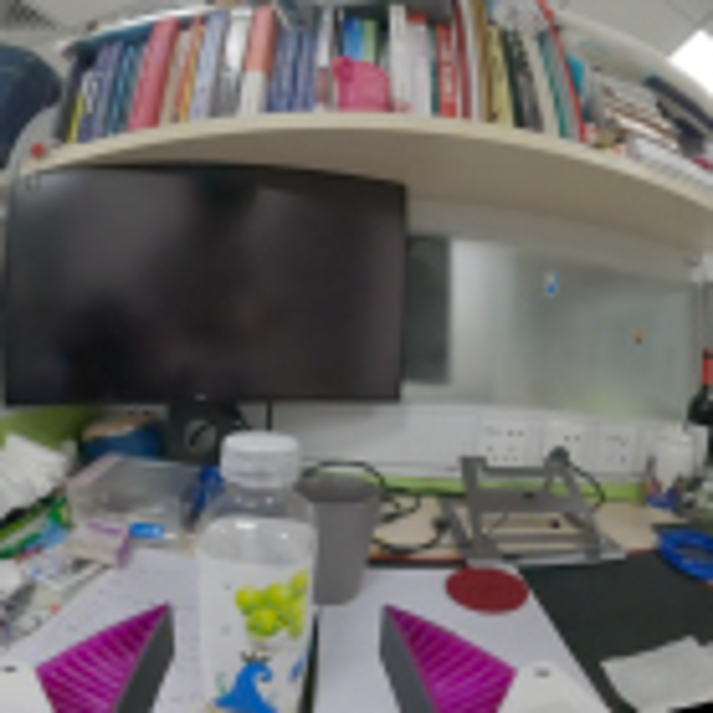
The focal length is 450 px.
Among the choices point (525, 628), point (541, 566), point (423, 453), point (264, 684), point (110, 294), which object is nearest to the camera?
point (264, 684)

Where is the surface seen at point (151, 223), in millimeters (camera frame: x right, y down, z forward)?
(-252, -181, 516)

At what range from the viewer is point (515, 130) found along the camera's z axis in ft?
1.419

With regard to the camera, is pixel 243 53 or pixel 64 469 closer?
pixel 64 469

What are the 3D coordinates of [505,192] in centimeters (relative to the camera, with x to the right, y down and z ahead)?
(22.6, -24.8, 60.7)

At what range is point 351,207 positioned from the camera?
1.959 feet

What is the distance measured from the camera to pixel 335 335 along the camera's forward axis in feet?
1.968

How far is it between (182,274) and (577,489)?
60.6 centimetres

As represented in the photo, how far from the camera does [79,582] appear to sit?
31.4 cm

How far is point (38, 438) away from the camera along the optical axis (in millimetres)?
515

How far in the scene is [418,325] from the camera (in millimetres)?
706

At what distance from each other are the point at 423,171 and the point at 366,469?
445mm

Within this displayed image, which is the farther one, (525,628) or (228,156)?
(228,156)

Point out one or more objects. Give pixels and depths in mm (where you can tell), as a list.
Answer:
- dark monitor (202, 284): 542 mm
- clear plastic water bottle (238, 633)
- red dish (484, 592): 377 mm
- black notebook (648, 623)
- clear cup (341, 520)

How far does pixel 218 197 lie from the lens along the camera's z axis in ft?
1.778

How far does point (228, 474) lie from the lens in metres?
0.204

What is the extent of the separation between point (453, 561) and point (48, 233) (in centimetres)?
64.1

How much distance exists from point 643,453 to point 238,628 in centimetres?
74.9
